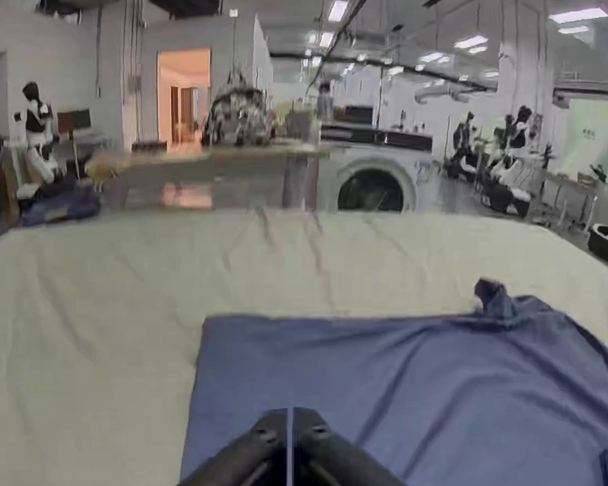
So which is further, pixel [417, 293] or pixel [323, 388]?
The farther one is pixel [417, 293].

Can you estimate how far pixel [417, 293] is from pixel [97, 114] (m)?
It comes to 6.49 metres.

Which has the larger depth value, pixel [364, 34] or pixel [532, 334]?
I'd go with pixel [364, 34].

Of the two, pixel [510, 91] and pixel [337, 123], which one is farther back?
Pixel [510, 91], I'd say.

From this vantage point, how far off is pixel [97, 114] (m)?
It's about 4.81 metres away.

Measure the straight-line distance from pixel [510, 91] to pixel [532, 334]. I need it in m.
7.10 metres

